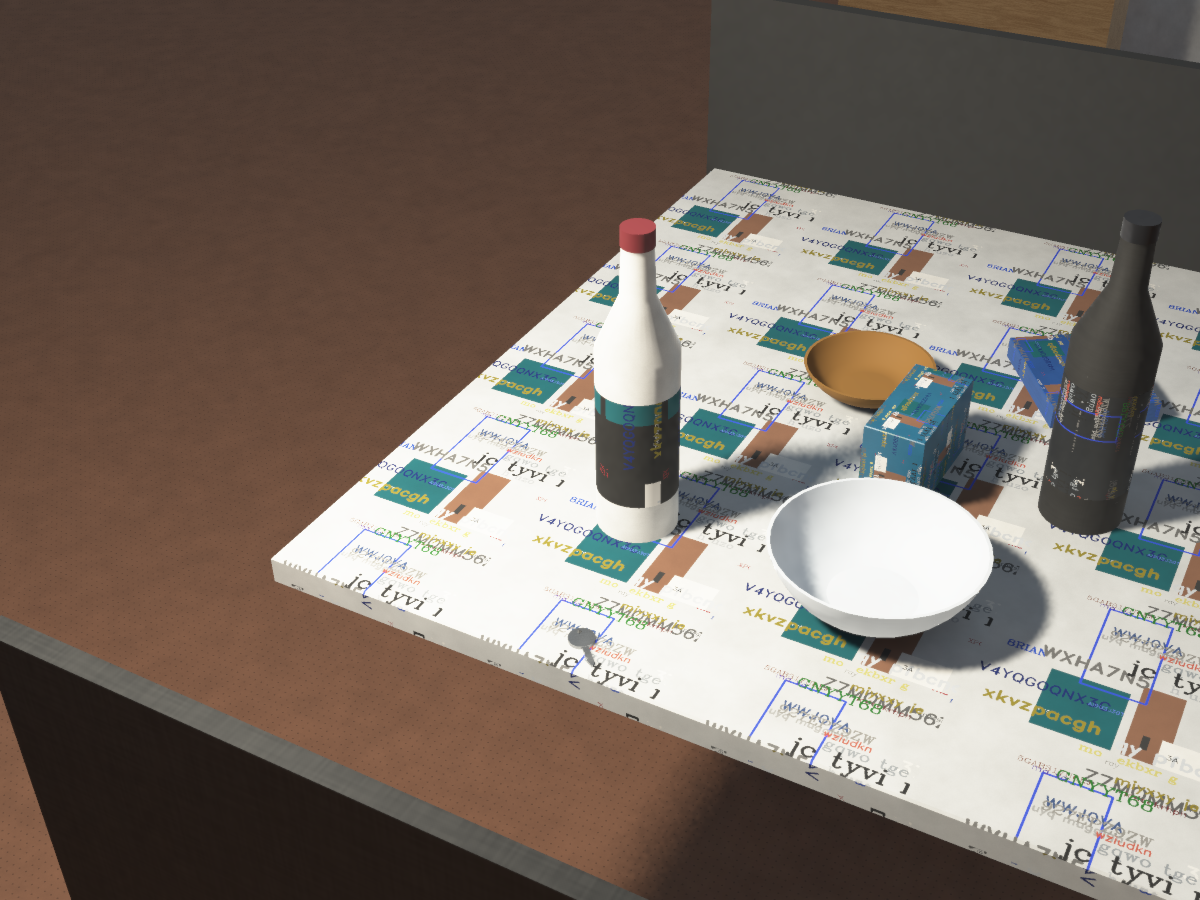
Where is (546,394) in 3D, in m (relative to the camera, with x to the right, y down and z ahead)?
(-0.056, -0.058, 1.568)

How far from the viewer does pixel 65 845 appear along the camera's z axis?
120.0 cm

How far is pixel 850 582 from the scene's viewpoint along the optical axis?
1309 millimetres

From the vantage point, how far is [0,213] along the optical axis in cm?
396.0

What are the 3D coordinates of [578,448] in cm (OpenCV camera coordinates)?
(-2.1, -0.1, 148.8)

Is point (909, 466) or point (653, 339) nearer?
point (653, 339)

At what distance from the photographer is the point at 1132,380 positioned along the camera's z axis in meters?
1.268

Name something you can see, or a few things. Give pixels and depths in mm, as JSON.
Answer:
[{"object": "box", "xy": [918, 429], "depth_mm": 1363}]

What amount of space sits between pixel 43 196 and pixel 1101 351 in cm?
343.4

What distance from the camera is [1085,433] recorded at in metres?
1.307

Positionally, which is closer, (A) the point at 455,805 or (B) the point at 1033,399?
(B) the point at 1033,399

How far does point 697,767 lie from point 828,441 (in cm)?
98.7

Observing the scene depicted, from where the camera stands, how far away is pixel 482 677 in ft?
8.223

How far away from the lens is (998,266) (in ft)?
5.847

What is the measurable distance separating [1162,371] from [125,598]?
1.850 metres

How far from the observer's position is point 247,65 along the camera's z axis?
4810 millimetres

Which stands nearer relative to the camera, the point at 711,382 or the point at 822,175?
the point at 711,382

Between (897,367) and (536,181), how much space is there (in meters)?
2.619
